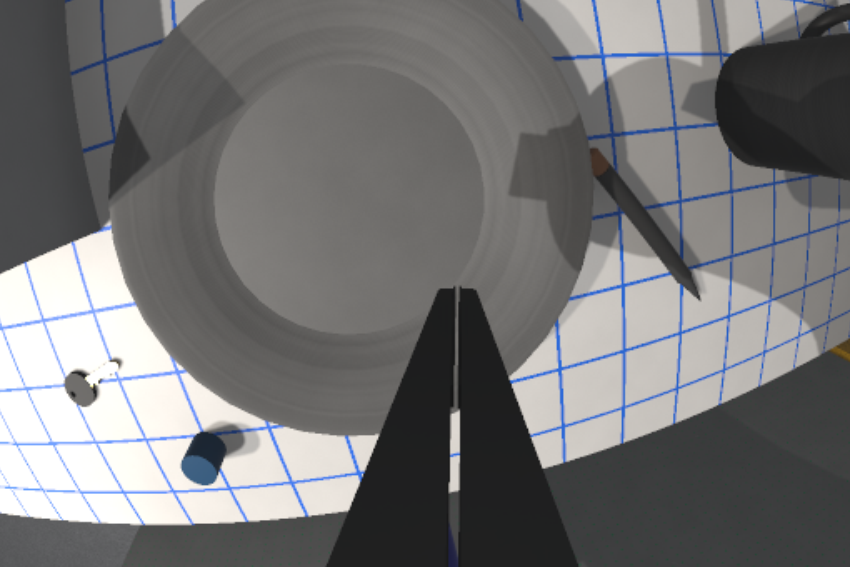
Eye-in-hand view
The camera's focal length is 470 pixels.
Along the gripper's pointing direction, the surface at [255, 182] lies ahead of the fingertips by 81 mm.
Along the gripper's pointing direction, the pen at pixel [640, 220] lies ahead of the fingertips by 97 mm.
Along the gripper's pointing direction, the plate at pixel [345, 184] lies ahead of the fingertips by 87 mm.
Along the gripper's pointing direction, the key at pixel [87, 384] lies ahead of the fingertips by 14 mm.
Along the gripper's pointing direction, the mug at pixel [817, 102] lies ahead of the fingertips by 81 mm.
The left/right displacement of the mug at pixel [817, 102] relative to the tool tip is 154 mm right.
With respect to the gripper tips, the lateral displacement of the plate at pixel [345, 184] is 48 mm left.
To grasp the pen at pixel [640, 220], the jaws have to slide right.
